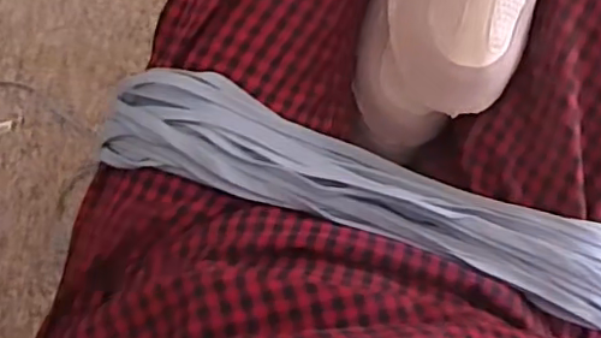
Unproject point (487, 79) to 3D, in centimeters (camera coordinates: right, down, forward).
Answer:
(10.1, -4.8, 37.5)

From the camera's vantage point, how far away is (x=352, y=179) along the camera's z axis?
0.389 metres

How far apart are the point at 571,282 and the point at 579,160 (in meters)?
0.066

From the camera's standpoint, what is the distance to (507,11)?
1.205ft

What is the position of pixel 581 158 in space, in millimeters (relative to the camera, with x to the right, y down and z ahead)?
(155, -6, 380)

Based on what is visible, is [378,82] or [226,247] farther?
[378,82]

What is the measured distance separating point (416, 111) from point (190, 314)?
0.191 m

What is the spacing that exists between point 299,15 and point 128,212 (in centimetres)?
15.0

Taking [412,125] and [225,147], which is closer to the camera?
[225,147]

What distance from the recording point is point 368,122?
456mm

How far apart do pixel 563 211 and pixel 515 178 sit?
0.031 m

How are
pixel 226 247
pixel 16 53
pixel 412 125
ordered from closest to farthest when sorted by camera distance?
pixel 226 247
pixel 412 125
pixel 16 53

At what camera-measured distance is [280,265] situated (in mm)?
363

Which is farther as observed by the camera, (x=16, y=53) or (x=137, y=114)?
(x=16, y=53)

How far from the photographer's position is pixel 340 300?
1.039 feet

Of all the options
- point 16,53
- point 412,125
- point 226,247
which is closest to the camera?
point 226,247

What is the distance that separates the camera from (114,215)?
1.328 ft

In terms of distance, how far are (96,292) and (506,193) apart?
0.780 ft

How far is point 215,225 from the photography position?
384mm

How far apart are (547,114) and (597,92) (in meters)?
0.029

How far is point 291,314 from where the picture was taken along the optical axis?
31.3 centimetres

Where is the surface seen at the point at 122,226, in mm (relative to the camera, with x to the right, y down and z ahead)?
(-102, 33, 398)

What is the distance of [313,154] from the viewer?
15.72 inches
